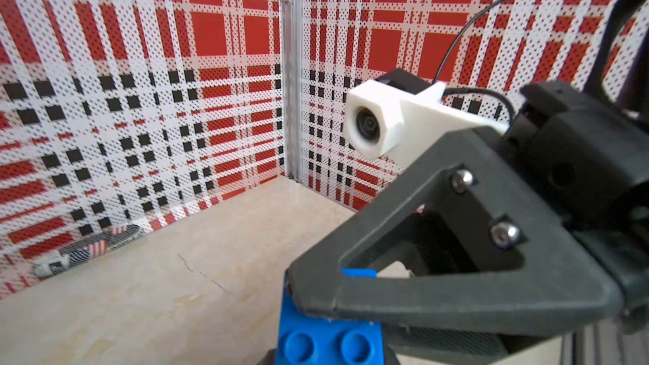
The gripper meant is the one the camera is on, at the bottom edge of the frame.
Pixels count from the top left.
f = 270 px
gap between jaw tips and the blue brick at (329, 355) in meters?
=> 0.018 m
